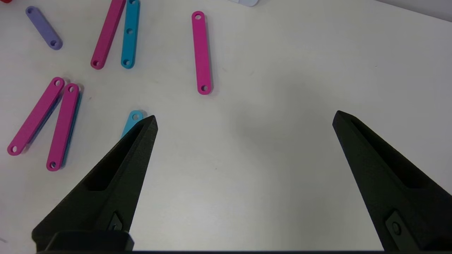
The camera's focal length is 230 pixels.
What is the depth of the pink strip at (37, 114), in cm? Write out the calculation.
Actual size ≈ 13.0 cm
Opposite edges: (11, 155), (62, 78)
Size in pixels = √((62 − 11)² + (155 − 78)²) = 92 px
Depth = focal length × actual size / size in pixels = 230 × 13.0 / 92 = 32.5 cm
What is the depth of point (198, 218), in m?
0.31
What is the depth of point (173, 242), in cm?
30.8
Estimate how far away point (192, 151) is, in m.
0.33
